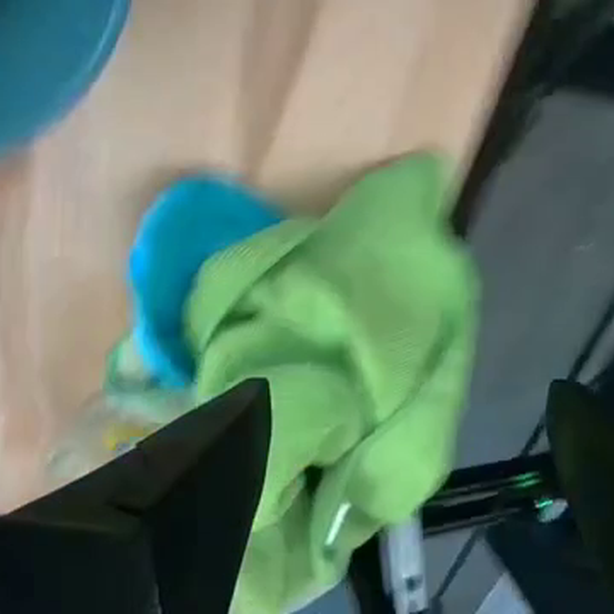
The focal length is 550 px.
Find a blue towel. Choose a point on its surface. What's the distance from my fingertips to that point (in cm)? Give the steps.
Where the fingertips would meet: pixel (416, 407), depth ≈ 11.0 cm
Blue towel: pixel (208, 212), depth ≈ 25.7 cm
Forward = object depth − fingertip depth = 25.7 − 11.0 = 14.7 cm
Right of the fingertips ≈ -8.3 cm
Down from the fingertips ≈ -6.5 cm
Distance = √(forward² + right² + down²) = √(14.7² + (-8.3)² + (-6.5)²) = 18.1 cm
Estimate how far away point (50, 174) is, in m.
0.23
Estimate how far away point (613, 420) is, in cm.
8.5
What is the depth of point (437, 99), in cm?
28.3
